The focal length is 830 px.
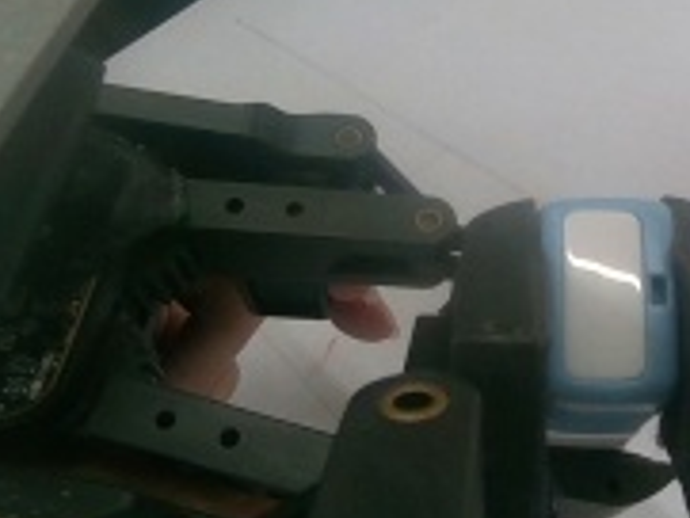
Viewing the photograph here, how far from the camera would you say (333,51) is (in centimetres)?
38.5

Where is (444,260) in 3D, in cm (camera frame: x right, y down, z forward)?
(1.8, 0.0, 15.2)

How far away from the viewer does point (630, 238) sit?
0.290 ft

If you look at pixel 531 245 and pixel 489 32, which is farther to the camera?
pixel 489 32

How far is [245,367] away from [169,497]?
146 millimetres

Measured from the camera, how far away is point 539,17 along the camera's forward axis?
331 millimetres

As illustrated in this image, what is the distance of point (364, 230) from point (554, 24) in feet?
0.695

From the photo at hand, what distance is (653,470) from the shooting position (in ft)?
0.424

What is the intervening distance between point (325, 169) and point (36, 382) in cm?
5.9

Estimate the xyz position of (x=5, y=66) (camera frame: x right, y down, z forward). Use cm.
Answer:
(-3.4, -2.0, 9.3)

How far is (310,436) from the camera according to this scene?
132mm

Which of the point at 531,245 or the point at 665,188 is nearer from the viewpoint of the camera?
the point at 531,245

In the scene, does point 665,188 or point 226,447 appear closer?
point 226,447

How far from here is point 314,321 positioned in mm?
276

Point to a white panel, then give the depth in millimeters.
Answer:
(604, 283), 87 millimeters

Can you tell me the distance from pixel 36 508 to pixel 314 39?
306 millimetres

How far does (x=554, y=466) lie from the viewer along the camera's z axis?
0.127 metres

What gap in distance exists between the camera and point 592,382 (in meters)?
0.084
